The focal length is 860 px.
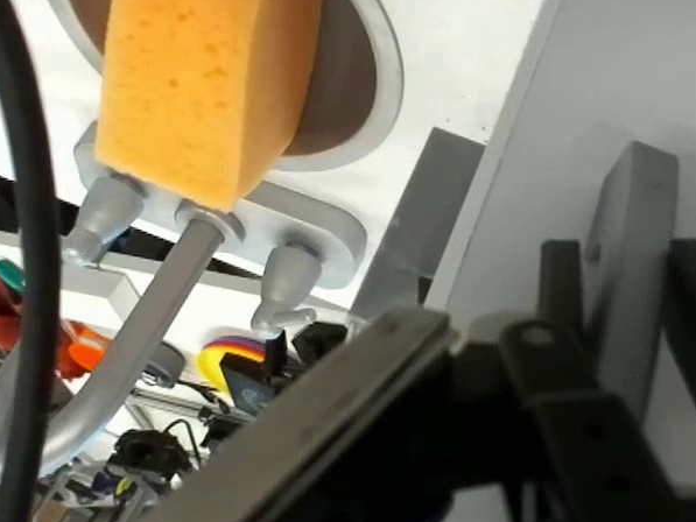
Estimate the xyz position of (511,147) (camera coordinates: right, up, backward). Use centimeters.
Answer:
(4.1, 2.8, -21.0)

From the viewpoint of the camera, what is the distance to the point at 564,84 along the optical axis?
0.731ft

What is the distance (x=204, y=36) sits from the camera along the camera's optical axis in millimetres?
310

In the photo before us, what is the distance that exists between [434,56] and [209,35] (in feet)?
0.279

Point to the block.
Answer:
(190, 48)

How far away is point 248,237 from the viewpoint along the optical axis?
0.468 meters

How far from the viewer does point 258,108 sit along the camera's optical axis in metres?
0.335

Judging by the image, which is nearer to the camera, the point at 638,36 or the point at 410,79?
the point at 638,36

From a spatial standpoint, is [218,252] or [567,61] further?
[218,252]

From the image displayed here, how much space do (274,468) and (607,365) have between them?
4.8cm

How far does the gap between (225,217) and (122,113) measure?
12.0 cm

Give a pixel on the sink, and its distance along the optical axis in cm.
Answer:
(391, 84), 35.1 cm

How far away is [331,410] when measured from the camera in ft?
0.350

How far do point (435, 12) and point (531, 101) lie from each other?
4.32 inches

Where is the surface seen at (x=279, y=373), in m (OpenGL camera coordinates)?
(-0.081, -0.137, -1.083)

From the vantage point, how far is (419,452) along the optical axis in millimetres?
108

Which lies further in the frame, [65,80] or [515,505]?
[65,80]

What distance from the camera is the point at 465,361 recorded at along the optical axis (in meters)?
0.119

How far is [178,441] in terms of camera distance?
142.8 cm
